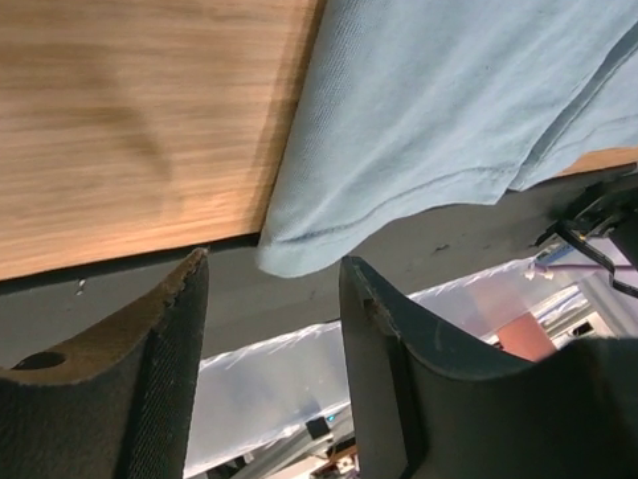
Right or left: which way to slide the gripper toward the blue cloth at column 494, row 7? Right.
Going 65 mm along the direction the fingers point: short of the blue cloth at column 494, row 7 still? No.
